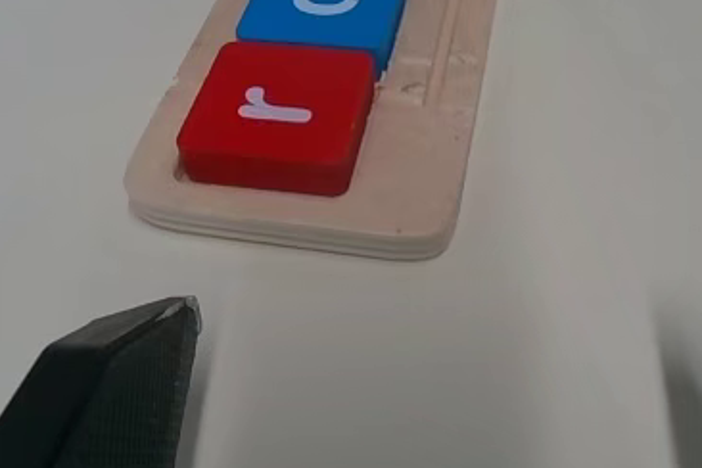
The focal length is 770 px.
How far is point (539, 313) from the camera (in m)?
0.12
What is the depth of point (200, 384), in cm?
11.6
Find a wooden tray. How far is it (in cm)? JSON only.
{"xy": [397, 211], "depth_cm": 12.9}
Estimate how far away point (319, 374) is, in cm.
11.7
